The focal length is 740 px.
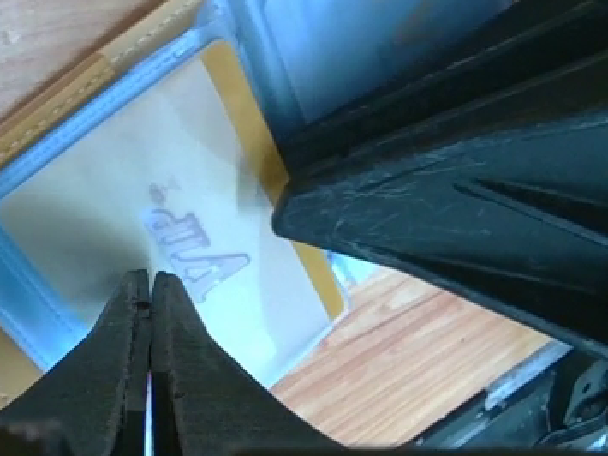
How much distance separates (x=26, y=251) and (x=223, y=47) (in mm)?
55

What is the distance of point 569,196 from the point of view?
152mm

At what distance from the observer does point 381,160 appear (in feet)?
0.47

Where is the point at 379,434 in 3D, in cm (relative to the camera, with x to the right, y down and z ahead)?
(2.5, 7.2, 27.1)

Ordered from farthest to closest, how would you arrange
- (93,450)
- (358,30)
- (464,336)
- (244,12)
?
(464,336)
(358,30)
(244,12)
(93,450)

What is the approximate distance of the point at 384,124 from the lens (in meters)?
0.16

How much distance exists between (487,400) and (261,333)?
0.17 m

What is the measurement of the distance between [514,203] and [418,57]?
0.157 ft

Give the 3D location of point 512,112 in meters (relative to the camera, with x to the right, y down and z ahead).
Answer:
(0.036, -0.021, 0.140)

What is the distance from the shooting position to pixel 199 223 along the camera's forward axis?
0.15 m

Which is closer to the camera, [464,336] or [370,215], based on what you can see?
[370,215]

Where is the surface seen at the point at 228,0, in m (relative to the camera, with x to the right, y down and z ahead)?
(-0.015, -0.044, 0.141)

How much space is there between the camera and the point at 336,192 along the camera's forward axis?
0.485 ft

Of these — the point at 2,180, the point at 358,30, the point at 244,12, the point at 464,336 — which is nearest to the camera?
the point at 2,180

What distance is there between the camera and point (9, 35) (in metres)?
0.12

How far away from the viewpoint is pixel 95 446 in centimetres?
6.7

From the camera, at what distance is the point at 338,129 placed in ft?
0.53

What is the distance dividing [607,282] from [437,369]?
116mm

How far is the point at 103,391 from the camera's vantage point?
0.08m

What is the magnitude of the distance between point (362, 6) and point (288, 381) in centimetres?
10.8

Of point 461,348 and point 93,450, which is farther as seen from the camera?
point 461,348

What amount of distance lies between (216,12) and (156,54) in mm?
15

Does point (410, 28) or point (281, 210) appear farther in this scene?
point (410, 28)
